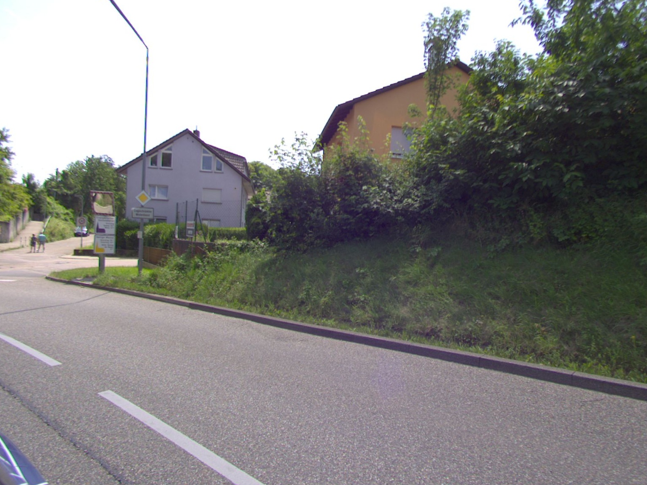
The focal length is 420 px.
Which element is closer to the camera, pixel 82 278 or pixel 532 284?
pixel 532 284

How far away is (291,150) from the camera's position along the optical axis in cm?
1146

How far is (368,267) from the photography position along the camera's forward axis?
8675mm

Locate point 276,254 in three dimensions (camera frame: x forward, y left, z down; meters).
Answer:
(11.06, 1.22, 0.32)

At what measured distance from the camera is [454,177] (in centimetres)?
810

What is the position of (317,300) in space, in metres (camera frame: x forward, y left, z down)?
(8.65, 0.12, 1.15)

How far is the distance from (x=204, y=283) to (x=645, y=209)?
9.83 metres

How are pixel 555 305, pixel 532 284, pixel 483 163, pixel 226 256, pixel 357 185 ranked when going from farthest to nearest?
pixel 226 256, pixel 357 185, pixel 483 163, pixel 532 284, pixel 555 305

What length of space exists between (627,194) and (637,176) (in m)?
0.32

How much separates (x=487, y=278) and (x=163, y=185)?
121ft

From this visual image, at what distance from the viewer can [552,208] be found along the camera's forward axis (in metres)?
7.50

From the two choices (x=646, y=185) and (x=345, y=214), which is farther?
(x=345, y=214)

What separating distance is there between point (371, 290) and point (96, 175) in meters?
86.1

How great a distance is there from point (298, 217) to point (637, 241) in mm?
7358

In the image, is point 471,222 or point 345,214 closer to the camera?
point 471,222

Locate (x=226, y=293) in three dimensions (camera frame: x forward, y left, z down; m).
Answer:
(10.72, 2.44, 1.25)

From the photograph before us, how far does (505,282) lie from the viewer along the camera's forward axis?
6664 millimetres

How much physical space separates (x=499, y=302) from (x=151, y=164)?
41.1 metres

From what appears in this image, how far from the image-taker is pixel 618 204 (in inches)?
257

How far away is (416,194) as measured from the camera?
33.2ft

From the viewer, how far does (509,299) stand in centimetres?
642

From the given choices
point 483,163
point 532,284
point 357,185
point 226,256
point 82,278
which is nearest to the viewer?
point 532,284

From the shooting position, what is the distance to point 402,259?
8426 millimetres
